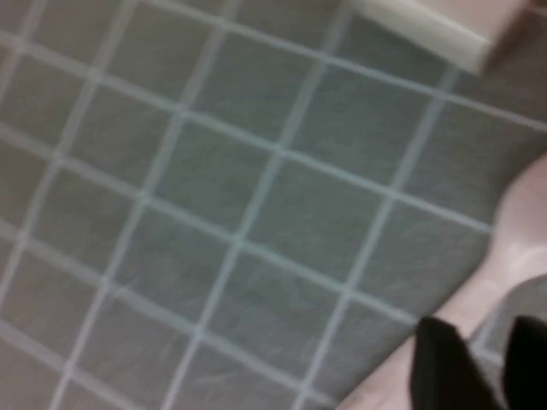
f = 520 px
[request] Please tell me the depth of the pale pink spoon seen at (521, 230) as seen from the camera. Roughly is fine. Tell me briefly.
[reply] Depth: 7 in.
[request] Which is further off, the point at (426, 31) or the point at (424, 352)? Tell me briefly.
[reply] the point at (426, 31)
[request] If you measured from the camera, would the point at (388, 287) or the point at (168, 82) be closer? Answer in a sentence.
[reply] I'd say the point at (388, 287).
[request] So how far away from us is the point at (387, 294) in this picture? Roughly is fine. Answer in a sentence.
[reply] It's roughly 8 in from the lens.
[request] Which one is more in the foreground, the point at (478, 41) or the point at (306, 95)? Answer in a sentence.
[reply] It looks like the point at (478, 41) is nearer.
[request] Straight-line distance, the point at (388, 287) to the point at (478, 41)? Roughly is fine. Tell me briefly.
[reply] About 4 in apart.
